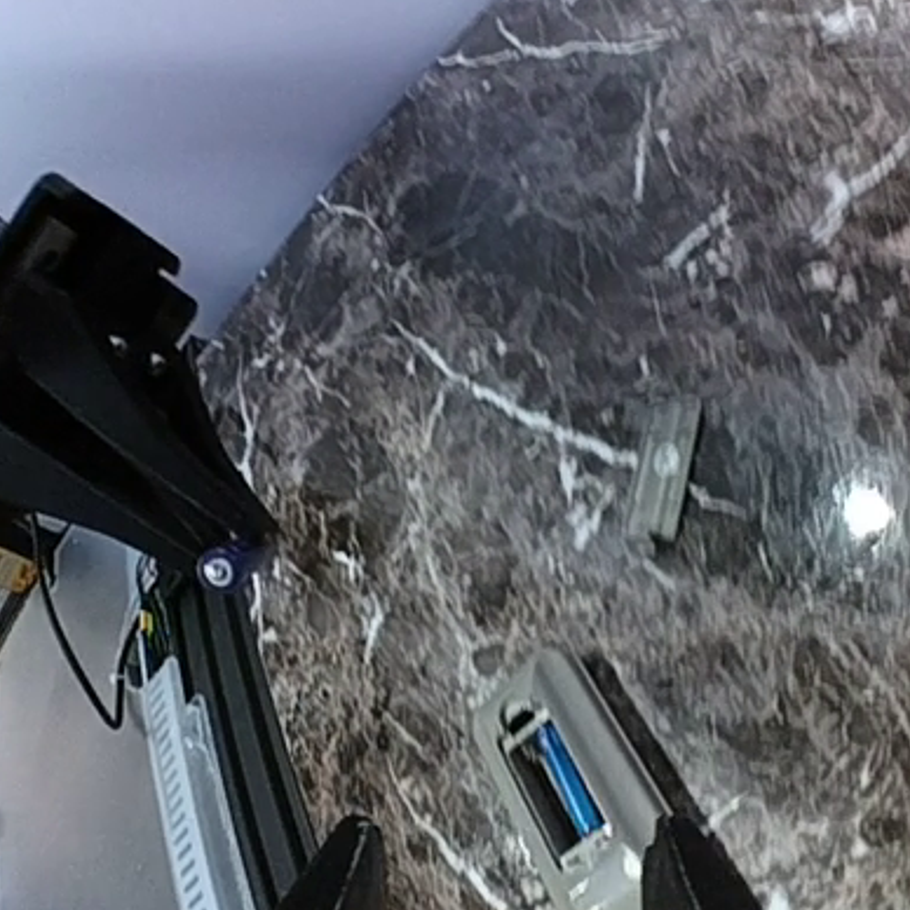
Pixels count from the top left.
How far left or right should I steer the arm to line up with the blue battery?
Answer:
2.0 centimeters to the right
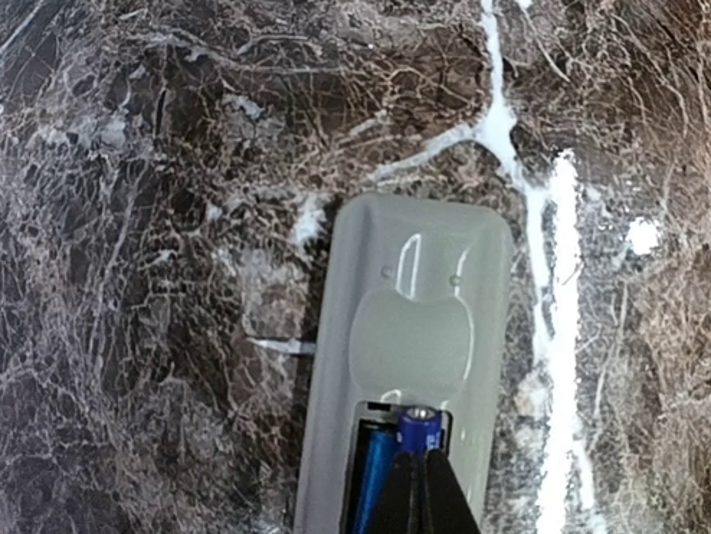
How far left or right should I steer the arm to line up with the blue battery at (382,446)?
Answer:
0.9 centimeters to the left
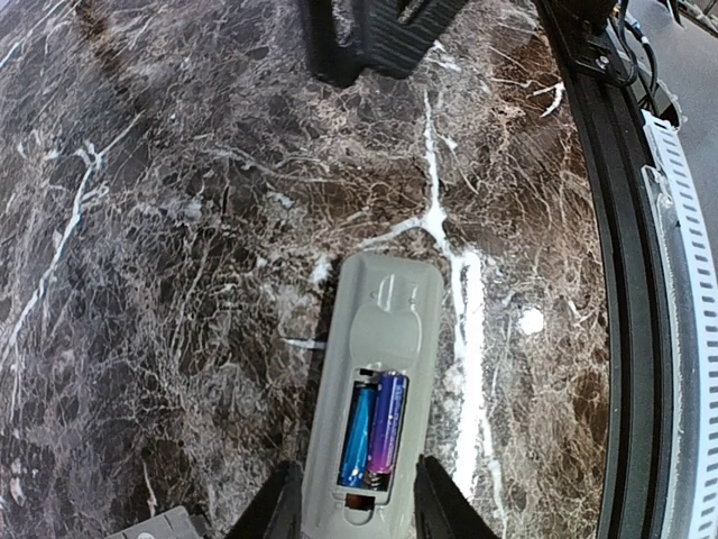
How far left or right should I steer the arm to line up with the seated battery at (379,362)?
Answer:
1.0 centimeters to the right
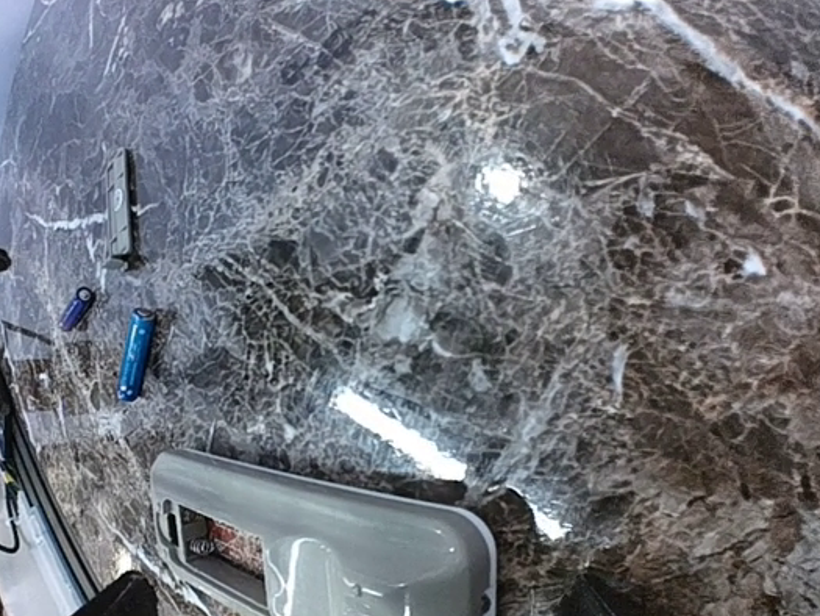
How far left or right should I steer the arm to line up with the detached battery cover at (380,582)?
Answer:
0.4 centimeters to the right
